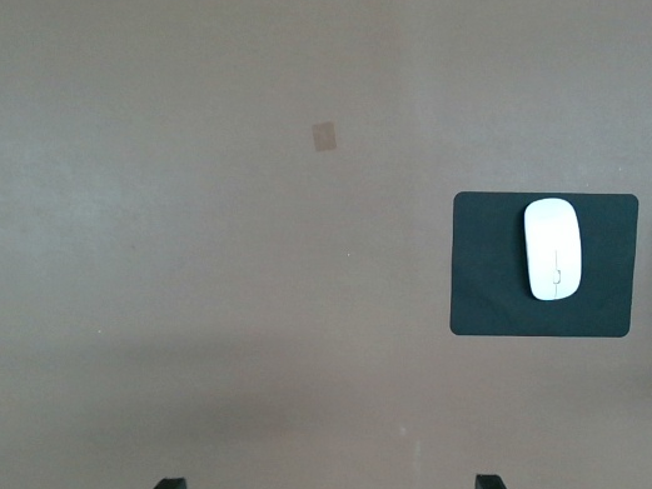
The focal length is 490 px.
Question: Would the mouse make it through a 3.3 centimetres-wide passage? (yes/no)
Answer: No.

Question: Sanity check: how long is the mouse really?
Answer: 11 centimetres.

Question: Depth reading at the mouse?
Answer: 53 centimetres.

